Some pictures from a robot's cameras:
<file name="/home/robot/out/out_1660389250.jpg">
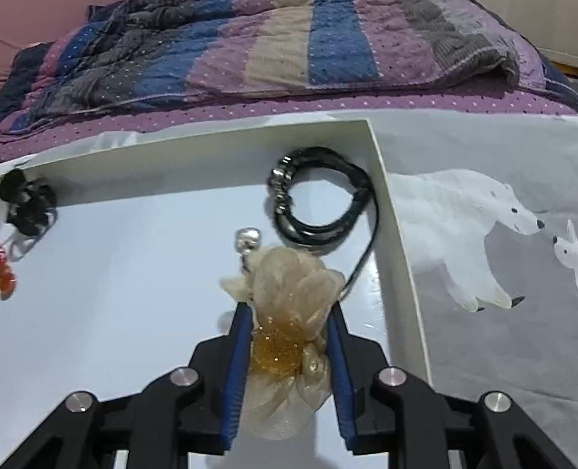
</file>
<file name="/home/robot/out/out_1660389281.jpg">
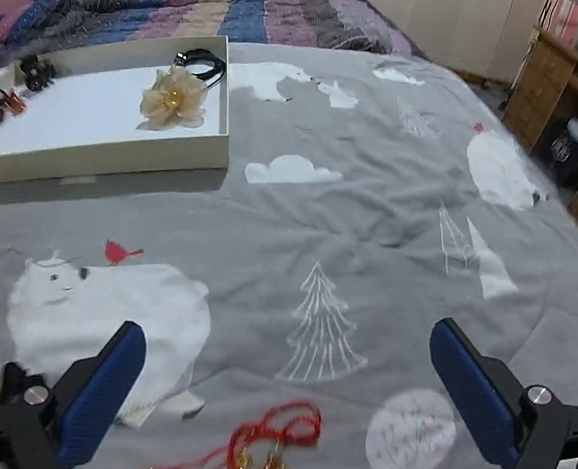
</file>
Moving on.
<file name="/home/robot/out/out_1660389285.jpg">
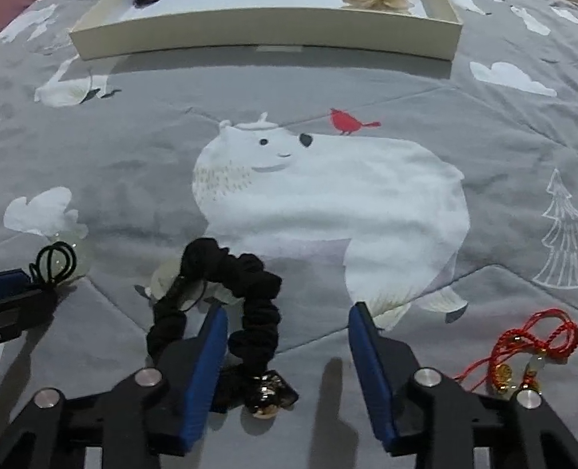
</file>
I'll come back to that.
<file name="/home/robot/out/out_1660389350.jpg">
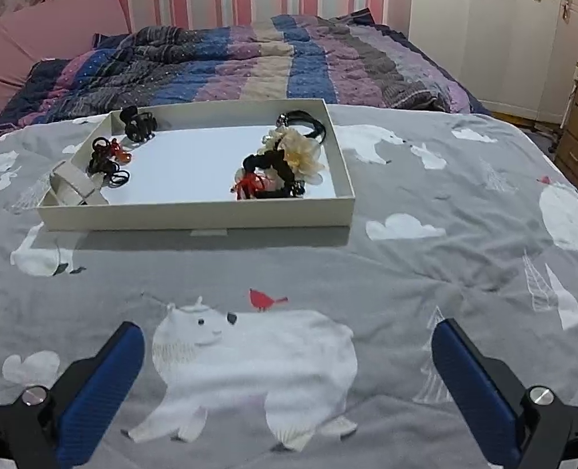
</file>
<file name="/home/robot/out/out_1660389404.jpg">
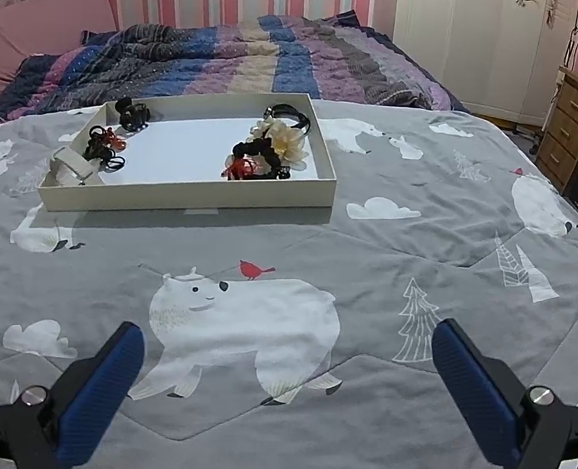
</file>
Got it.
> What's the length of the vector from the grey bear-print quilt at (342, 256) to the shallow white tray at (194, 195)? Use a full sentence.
The distance separating the grey bear-print quilt at (342, 256) and the shallow white tray at (194, 195) is roughly 0.157 m.
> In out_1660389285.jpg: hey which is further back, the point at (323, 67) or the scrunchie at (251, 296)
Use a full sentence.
Measured from the camera, the farther of the point at (323, 67) and the scrunchie at (251, 296) is the point at (323, 67).
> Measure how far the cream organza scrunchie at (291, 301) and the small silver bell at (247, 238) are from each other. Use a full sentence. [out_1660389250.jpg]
The segment joining the cream organza scrunchie at (291, 301) and the small silver bell at (247, 238) has a length of 0.098 m.
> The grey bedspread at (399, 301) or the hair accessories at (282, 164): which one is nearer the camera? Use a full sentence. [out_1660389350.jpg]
Out of the grey bedspread at (399, 301) and the hair accessories at (282, 164), closest to the camera is the grey bedspread.
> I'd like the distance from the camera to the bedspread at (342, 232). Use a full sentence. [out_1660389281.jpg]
Relative to the camera, the bedspread at (342, 232) sits at a depth of 0.261 m.
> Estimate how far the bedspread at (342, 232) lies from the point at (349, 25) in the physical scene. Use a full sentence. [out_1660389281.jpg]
The actual distance between the point at (349, 25) and the bedspread at (342, 232) is close to 1.240 m.
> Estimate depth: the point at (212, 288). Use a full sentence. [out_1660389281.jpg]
The distance between the lens and the point at (212, 288) is 0.220 m.
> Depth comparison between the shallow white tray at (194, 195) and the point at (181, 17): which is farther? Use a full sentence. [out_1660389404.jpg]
Comparing the shallow white tray at (194, 195) with the point at (181, 17), the object at greater depth is the point at (181, 17).
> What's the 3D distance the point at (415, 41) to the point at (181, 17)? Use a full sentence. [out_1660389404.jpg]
distance from the point at (415, 41) to the point at (181, 17) is roughly 1.876 m
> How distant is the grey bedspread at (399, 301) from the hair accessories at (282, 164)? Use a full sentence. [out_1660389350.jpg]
The segment joining the hair accessories at (282, 164) and the grey bedspread at (399, 301) has a length of 0.189 m.
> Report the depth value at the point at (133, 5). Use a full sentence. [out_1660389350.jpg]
The point at (133, 5) appears at a camera distance of 2.302 m.
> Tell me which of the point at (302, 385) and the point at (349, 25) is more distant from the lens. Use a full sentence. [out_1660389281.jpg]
Comparing the point at (302, 385) with the point at (349, 25), the object at greater depth is the point at (349, 25).
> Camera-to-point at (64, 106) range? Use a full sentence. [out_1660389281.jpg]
The point at (64, 106) has a depth from the camera of 0.337 m.
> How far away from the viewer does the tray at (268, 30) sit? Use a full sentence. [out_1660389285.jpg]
The depth of the tray at (268, 30) is 0.231 m.
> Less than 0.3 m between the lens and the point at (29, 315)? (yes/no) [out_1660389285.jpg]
yes
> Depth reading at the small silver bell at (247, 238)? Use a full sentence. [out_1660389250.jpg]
In camera coordinates, the small silver bell at (247, 238) has a depth of 0.209 m.
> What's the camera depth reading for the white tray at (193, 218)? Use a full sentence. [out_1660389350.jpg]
Seen from the camera, the white tray at (193, 218) lies at a depth of 0.321 m.
